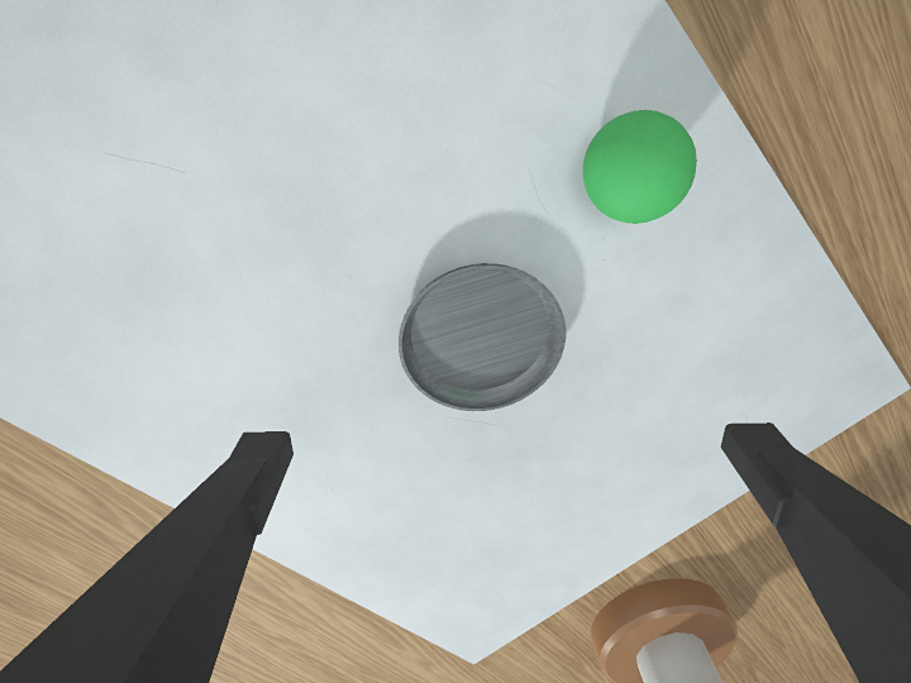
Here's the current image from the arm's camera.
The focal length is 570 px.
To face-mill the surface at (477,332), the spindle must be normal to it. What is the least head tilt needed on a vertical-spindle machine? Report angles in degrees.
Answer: 0
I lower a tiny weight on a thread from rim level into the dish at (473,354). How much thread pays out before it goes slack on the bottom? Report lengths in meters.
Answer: 0.009
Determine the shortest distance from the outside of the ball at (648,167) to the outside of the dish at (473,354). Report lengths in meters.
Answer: 0.036
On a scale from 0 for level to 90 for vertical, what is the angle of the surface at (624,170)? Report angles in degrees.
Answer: 37
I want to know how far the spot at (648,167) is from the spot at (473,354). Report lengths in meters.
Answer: 0.109
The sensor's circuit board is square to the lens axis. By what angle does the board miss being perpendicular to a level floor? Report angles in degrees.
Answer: 59
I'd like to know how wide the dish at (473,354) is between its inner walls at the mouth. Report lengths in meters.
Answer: 0.069
